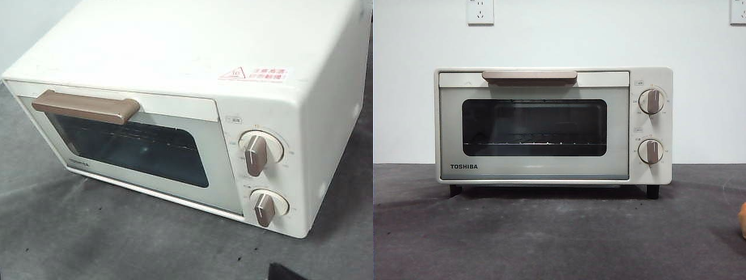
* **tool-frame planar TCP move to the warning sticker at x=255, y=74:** right 9.2 cm; up 5.2 cm
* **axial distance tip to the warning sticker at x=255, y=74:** 18.7 cm
